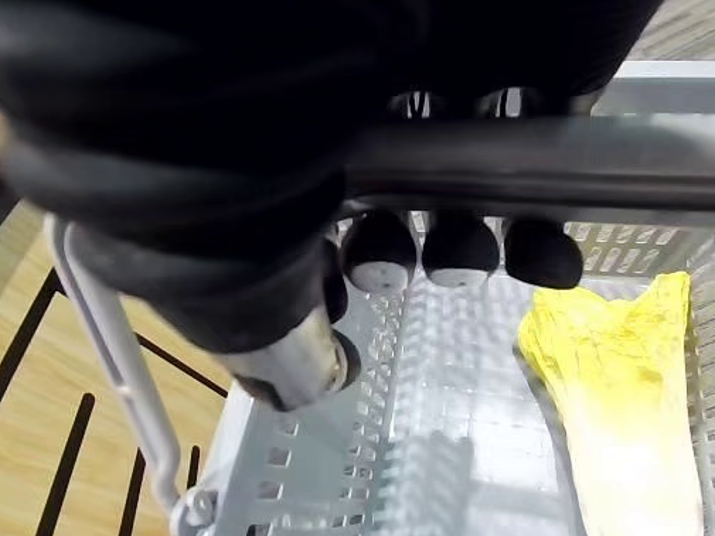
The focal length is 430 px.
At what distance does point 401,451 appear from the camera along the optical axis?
31.6 centimetres

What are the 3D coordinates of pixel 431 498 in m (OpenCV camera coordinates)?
(0.053, 0.167, 0.298)

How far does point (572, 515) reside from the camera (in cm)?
27.1

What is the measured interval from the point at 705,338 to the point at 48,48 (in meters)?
0.34

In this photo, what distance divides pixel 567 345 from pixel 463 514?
138 mm

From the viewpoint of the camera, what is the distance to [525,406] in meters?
0.31

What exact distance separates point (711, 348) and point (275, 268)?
306 millimetres

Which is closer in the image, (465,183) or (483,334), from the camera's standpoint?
(465,183)

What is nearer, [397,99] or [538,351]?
[397,99]

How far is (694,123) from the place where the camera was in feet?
0.24

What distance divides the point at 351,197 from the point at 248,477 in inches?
5.40

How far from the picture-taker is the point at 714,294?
0.846ft

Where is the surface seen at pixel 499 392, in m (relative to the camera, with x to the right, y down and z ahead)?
(0.111, 0.097, 0.324)

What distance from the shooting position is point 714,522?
0.23 metres

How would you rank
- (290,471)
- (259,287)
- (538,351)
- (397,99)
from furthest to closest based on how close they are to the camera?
(538,351) → (290,471) → (397,99) → (259,287)

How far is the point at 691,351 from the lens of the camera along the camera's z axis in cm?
27.3

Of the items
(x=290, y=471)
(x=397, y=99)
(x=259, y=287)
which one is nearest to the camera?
(x=259, y=287)

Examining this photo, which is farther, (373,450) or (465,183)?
(373,450)

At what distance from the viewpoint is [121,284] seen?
64mm

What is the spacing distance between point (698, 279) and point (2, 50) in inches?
13.78

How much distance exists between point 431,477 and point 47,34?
0.33 m

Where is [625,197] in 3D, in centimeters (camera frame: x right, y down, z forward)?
(5.0, -1.3, 7.9)

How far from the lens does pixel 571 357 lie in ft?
0.91
